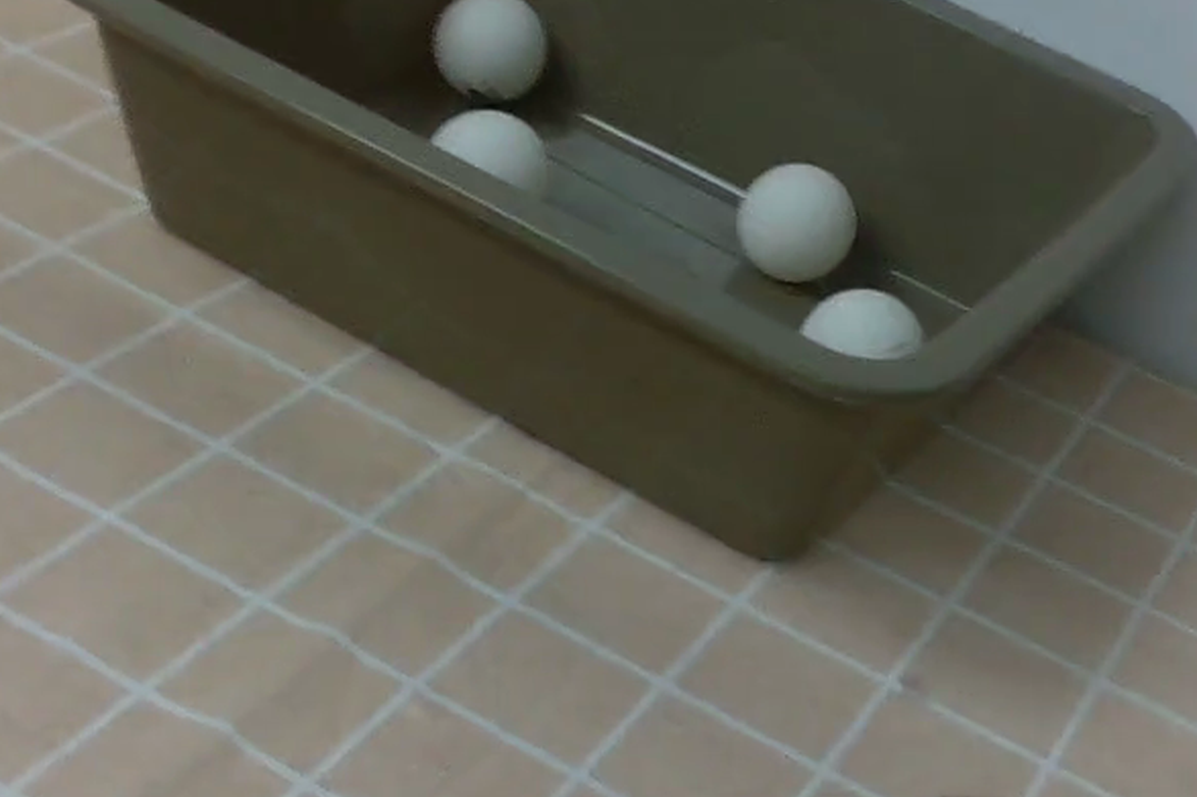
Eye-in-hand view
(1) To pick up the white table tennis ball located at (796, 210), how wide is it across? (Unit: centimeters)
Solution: 3.9 cm
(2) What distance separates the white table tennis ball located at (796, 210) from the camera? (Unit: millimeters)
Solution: 617 mm
